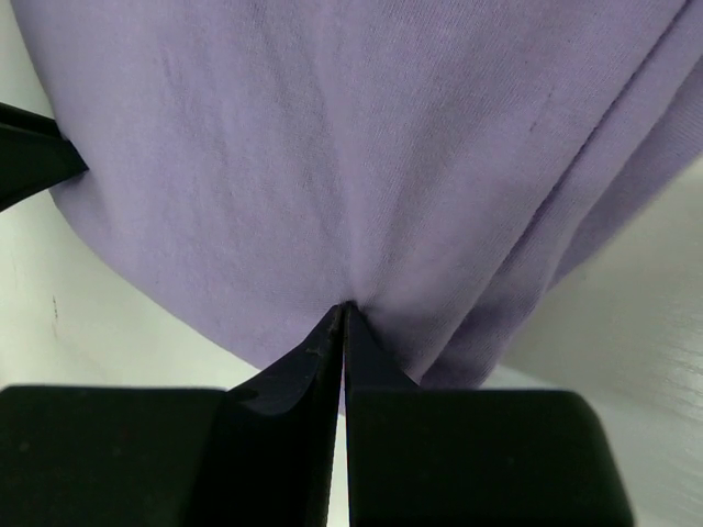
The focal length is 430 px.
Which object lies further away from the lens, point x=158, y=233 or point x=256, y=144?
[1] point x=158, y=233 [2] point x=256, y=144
[1] point x=158, y=233
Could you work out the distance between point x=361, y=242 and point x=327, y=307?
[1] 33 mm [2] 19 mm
[1] 33 mm
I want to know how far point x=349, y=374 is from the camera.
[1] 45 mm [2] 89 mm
[2] 89 mm
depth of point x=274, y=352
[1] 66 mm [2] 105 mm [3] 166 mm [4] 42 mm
[3] 166 mm
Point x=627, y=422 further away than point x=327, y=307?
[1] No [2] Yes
[1] No
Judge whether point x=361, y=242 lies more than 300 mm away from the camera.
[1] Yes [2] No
[2] No
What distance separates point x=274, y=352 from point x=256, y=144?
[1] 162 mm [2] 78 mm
[2] 78 mm
